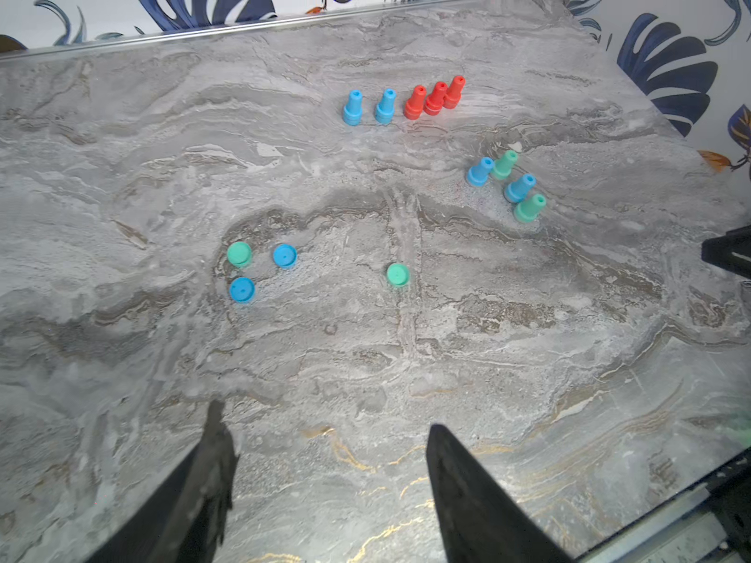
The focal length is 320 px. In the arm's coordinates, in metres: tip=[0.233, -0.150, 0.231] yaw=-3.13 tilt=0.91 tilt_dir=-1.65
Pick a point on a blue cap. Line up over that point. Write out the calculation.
Blue cap: at (284, 255)
Where the gripper would land: (304, 430)
Error right in the picture ≈ -0.028 m
Error up in the picture ≈ 0.166 m
Picture right, in the arm's axes = (cos(yaw), sin(yaw)) = (cos(-3.13), sin(-3.13)) = (-1.000, -0.012)
Picture up, in the arm's axes = (-sin(yaw), cos(yaw)) = (0.012, -1.000)
Move = error right · picture right + error up · picture up = -0.028 · (-1.000, -0.012) + 0.166 · (0.012, -1.000) = (0.030, -0.166) m
New position = tip + move = (0.233, -0.150) + (0.030, -0.166) = (0.263, -0.316) m
Distance to move = √(0.030² + (-0.166)²) = 0.169 m
Lined up to begin with (within 0.02 m)? 0.169 ≥ 0.02, so no
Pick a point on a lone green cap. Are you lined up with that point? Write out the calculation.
Lone green cap: at (398, 274)
Where the gripper would land: (304, 430)
Error right in the picture ≈ 0.103 m
Error up in the picture ≈ 0.150 m
Picture right, in the arm's axes = (cos(yaw), sin(yaw)) = (cos(-3.13), sin(-3.13)) = (-1.000, -0.012)
Picture up, in the arm's axes = (-sin(yaw), cos(yaw)) = (0.012, -1.000)
Move = error right · picture right + error up · picture up = 0.103 · (-1.000, -0.012) + 0.150 · (0.012, -1.000) = (-0.101, -0.151) m
New position = tip + move = (0.233, -0.150) + (-0.101, -0.151) = (0.132, -0.301) m
Distance to move = √((-0.101)² + (-0.151)²) = 0.182 m
Lined up (within 0.02 m)? 0.182 ≥ 0.02, so no
